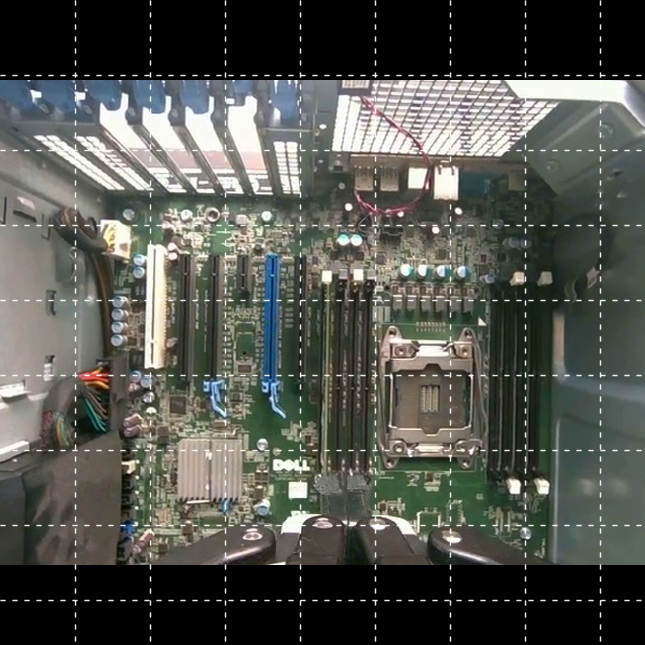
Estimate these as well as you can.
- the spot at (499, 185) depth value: 312 millimetres
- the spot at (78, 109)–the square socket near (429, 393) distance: 271 millimetres
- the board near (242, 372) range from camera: 308 millimetres
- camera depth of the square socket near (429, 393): 310 millimetres
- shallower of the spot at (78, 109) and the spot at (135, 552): The spot at (78, 109)
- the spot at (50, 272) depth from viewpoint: 247 millimetres
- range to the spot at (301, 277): 304 millimetres
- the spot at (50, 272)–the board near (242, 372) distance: 136 millimetres
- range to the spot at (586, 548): 273 millimetres
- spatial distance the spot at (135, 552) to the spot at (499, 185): 373 millimetres
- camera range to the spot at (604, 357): 266 millimetres
